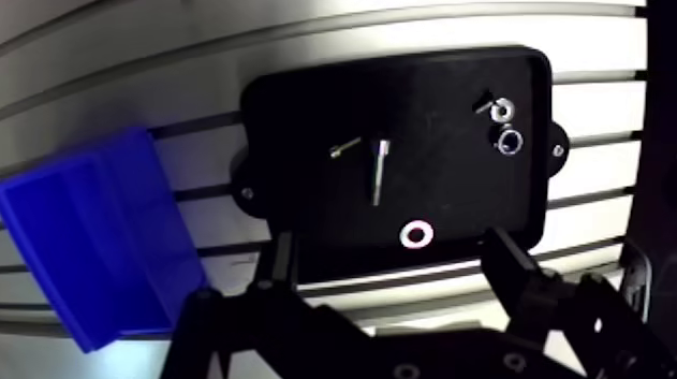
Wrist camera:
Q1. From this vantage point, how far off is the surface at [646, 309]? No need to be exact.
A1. approximately 32 centimetres

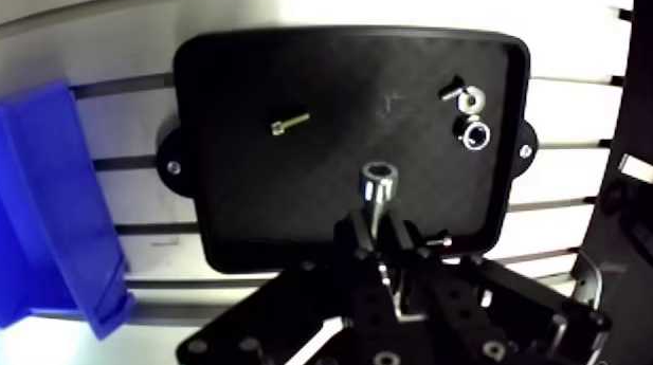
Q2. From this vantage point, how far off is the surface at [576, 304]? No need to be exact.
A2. approximately 11 centimetres

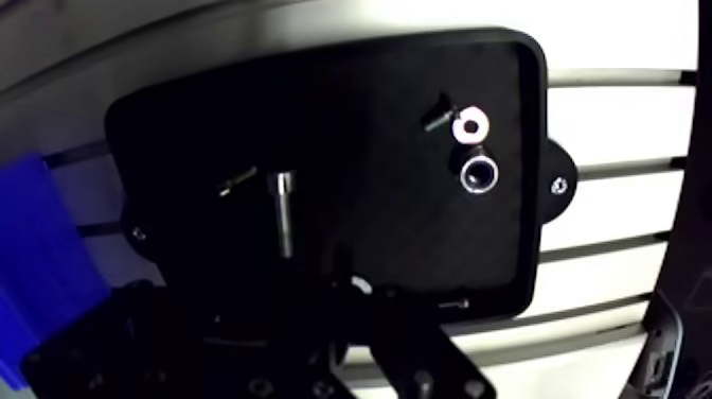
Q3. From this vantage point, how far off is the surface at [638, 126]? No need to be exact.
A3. approximately 17 centimetres

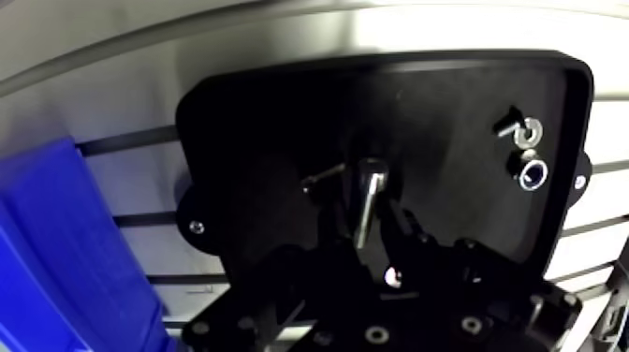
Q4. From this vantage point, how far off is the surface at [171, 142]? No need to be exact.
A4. approximately 17 centimetres

